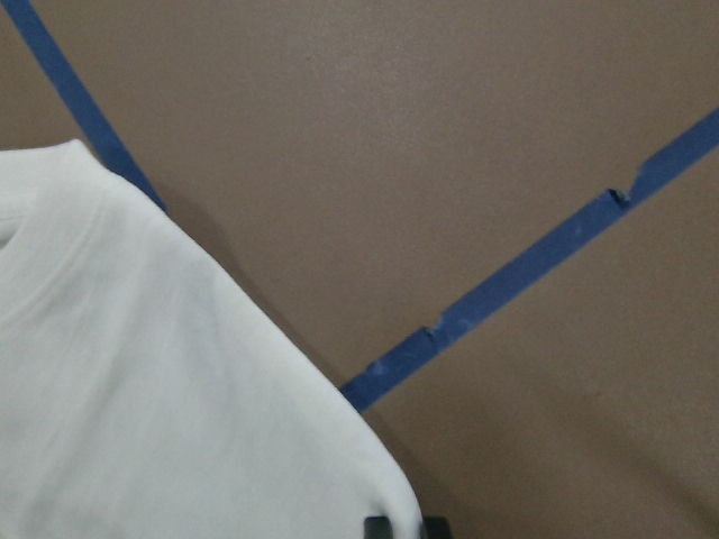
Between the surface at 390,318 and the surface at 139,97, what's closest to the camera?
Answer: the surface at 390,318
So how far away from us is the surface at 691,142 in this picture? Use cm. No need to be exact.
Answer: approximately 17 cm
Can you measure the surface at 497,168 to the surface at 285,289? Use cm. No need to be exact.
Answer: approximately 8 cm
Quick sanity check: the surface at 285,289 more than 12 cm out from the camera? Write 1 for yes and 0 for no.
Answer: 1
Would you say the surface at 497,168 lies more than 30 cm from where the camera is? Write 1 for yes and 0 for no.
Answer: 0
